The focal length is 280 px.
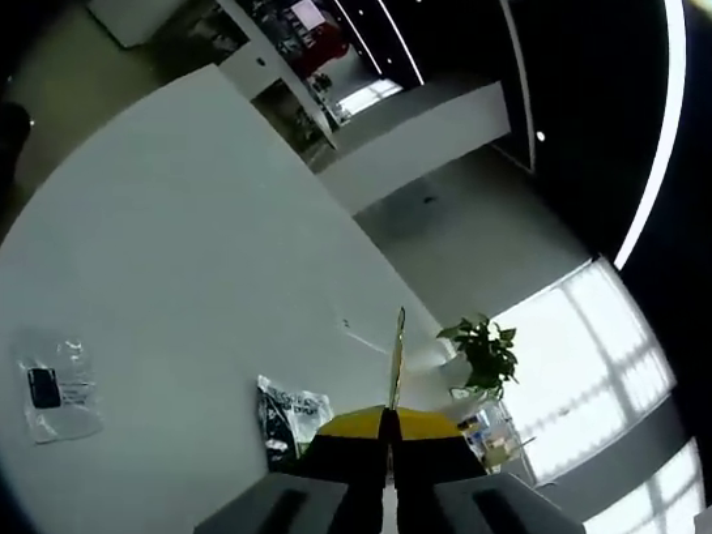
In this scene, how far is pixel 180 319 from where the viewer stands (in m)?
0.186

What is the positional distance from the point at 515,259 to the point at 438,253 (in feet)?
2.725

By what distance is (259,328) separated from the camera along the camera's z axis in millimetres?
272

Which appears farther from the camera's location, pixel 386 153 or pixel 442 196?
pixel 442 196

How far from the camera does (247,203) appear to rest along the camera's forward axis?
1.256 feet

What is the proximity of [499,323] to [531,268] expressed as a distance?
2.121ft

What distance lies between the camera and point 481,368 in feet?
3.263

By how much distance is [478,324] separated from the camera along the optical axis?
3.890ft

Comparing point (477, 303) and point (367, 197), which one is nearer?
point (477, 303)

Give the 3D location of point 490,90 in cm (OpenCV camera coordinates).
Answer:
(123.9, -174.7, 204.7)

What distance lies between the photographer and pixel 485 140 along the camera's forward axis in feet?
8.084

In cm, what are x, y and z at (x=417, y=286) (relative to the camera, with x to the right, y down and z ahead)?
(63.5, 20.2, 281.0)

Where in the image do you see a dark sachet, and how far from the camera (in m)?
[288,417], 0.229 m

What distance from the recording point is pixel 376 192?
9.020ft

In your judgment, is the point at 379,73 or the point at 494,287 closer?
the point at 494,287

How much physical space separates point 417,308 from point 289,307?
3.413ft

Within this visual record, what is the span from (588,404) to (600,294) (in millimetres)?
1075

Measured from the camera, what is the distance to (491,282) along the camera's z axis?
2.471m

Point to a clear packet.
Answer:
(50, 388)
